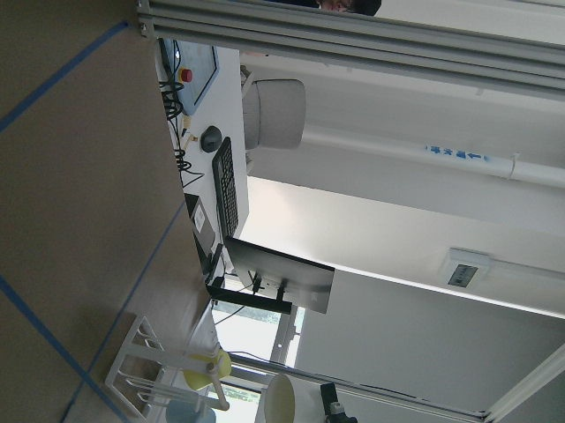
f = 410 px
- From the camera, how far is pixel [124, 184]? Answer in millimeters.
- In camera coordinates, pixel [124, 184] has a depth of 597 mm.
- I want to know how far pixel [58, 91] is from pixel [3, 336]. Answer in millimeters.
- The distance from pixel [58, 91] to pixel [3, 336] is 272 mm.
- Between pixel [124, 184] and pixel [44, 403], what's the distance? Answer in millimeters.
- The Euclidean distance from pixel [124, 184] to pixel [44, 403] measures 295 mm.
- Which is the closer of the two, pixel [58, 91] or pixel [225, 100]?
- Of pixel [58, 91] and pixel [225, 100], the lower depth value goes to pixel [58, 91].
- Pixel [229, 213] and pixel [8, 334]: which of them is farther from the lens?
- Between pixel [8, 334] and pixel [229, 213], the one that lies farther from the camera is pixel [229, 213].
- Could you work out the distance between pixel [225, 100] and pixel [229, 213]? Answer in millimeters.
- The Euclidean distance from pixel [225, 100] to pixel [229, 213] measures 357 mm.
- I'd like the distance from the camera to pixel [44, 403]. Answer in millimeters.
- From where the picture was taken, pixel [44, 403] is about 480 mm away.
